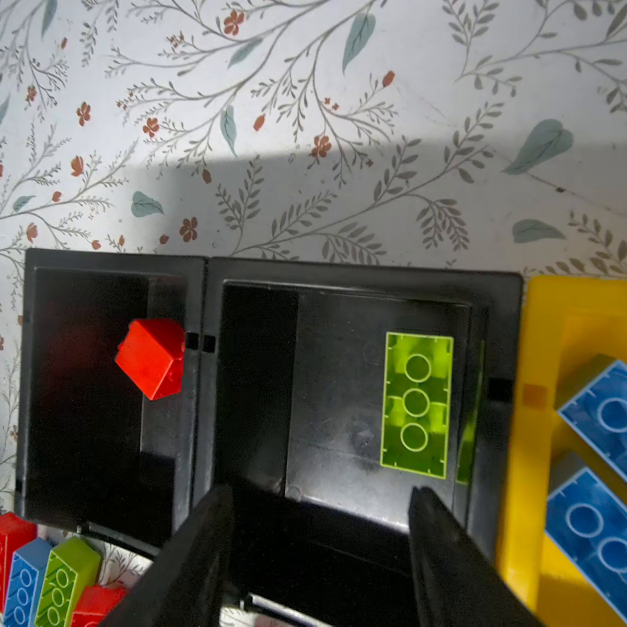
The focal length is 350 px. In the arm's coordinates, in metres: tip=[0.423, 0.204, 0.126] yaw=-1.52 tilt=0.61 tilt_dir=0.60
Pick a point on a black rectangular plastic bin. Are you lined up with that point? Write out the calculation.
Black rectangular plastic bin: pixel (271, 421)
Spot straight below the gripper: (387, 423)
Gap right in the picture ≈ -0.064 m
Gap up in the picture ≈ -0.004 m
Picture right, in the arm's axes = (cos(yaw), sin(yaw)) = (cos(-1.52), sin(-1.52)) = (0.051, -0.999)
Picture up, in the arm's axes = (-sin(yaw), cos(yaw)) = (0.999, 0.051)
Move = gap right × picture right + gap up × picture up = -0.064 × (0.051, -0.999) + (-0.004) × (0.999, 0.051) = (-0.007, 0.064) m
New position = tip + move = (0.423, 0.204) + (-0.007, 0.064) = (0.416, 0.268) m
Length of the move = √((-0.007)² + 0.064²) = 0.064 m
Lined up (within 0.02 m)? 0.064 ≥ 0.02, so no
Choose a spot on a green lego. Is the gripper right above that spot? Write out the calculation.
Green lego: pixel (418, 356)
Spot straight below the gripper: (387, 423)
Gap right in the picture ≈ 0.016 m
Gap up in the picture ≈ 0.033 m
Picture right, in the arm's axes = (cos(yaw), sin(yaw)) = (cos(-1.52), sin(-1.52)) = (0.051, -0.999)
Picture up, in the arm's axes = (-sin(yaw), cos(yaw)) = (0.999, 0.051)
Move = gap right × picture right + gap up × picture up = 0.016 × (0.051, -0.999) + 0.033 × (0.999, 0.051) = (0.034, -0.014) m
New position = tip + move = (0.423, 0.204) + (0.034, -0.014) = (0.457, 0.190) m
Length of the move = √(0.034² + (-0.014)²) = 0.037 m
Lined up (within 0.02 m)? 0.037 ≥ 0.02, so no
